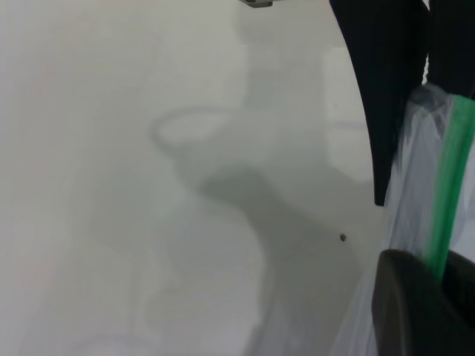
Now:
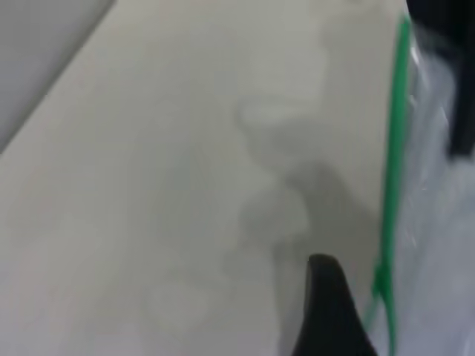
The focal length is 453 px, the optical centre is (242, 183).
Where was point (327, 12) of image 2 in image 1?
out of view
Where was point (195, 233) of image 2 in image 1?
[106, 223]
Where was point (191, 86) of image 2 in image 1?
[87, 51]
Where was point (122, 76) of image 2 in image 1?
[3, 46]
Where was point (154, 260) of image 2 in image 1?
[59, 259]
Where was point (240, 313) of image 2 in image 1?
[165, 305]
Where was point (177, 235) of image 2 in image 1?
[84, 227]
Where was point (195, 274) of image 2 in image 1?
[109, 268]
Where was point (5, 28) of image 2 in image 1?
out of view
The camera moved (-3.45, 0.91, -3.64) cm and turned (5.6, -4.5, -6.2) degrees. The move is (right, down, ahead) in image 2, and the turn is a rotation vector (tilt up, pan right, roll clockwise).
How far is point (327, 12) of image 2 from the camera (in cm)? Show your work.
Same point in image 1: out of view, so can't triangulate
Estimated depth ≈ 42.9 cm
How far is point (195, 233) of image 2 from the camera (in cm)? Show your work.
Same point in image 1: (106, 223)
Lens distortion: small
Without the rotation = (106, 223) rotated by (-5.6, 4.5, 6.2) degrees = (137, 254)
Parallax in x = 137 - 195 = -58 px
Pixels from centre = 137 - 242 = -105 px
Depth = (focal length × move right - pixels from centre × move ahead) / parallax = (453 × (-3.45) - (-105) × (-3.64)) / (-58) = (-1562.85 - 382.2) / (-58) = -1945.05 / (-58) = 33.5 cm
